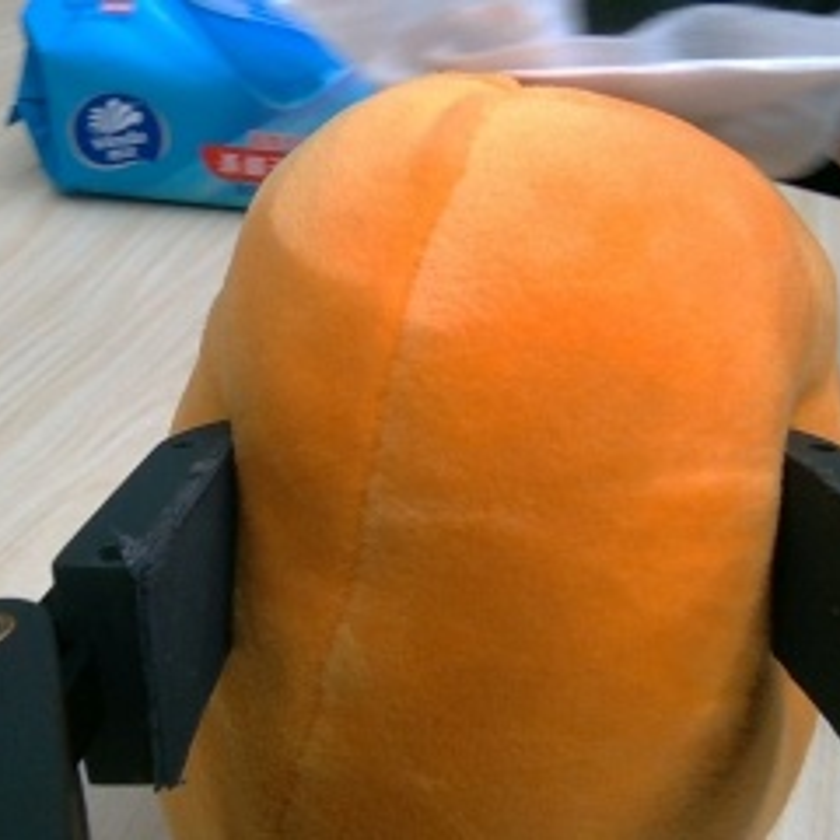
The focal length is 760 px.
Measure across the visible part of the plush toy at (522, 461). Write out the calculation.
Real span ≈ 5.6 cm
Endpoints: (235, 454), (777, 468)
Apparent span = √((777 − 235)² + (468 − 454)²) = 542 px
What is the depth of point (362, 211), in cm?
7.5
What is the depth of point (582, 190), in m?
0.073
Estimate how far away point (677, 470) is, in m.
0.072
